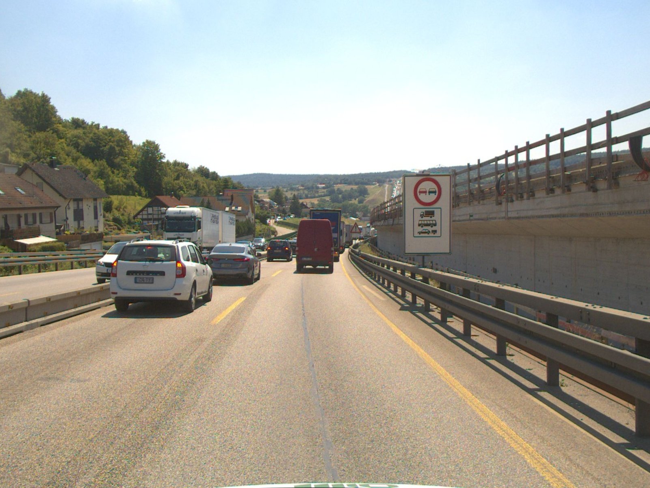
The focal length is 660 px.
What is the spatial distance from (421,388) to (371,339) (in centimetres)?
369

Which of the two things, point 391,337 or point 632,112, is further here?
point 632,112

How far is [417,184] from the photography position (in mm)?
16976

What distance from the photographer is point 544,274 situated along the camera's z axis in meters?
22.8

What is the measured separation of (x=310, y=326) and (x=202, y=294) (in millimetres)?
4273

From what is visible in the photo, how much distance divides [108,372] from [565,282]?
1682cm

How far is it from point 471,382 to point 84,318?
8653 mm

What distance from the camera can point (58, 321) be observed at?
12496 millimetres

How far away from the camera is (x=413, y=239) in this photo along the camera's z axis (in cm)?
1718

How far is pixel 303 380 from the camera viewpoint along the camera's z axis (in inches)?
291

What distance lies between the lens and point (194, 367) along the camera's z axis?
8187 mm

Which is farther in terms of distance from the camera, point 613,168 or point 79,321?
point 613,168

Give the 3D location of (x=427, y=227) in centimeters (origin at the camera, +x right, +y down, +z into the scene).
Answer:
(268, -40, 1713)

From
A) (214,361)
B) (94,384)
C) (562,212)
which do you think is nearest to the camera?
(94,384)

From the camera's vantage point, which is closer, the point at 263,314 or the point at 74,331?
the point at 74,331

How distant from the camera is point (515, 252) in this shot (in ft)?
85.0

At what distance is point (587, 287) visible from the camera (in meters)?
19.5

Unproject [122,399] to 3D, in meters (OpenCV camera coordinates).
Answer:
(-2.05, 1.49, 6.58)

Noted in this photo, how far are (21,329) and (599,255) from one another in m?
15.0

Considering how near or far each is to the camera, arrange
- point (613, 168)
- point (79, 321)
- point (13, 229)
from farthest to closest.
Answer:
point (13, 229)
point (613, 168)
point (79, 321)

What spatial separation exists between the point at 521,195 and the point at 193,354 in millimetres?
15576

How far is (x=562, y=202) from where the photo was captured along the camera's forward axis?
18461 millimetres

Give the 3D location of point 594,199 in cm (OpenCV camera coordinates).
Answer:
(674, -107, 1656)
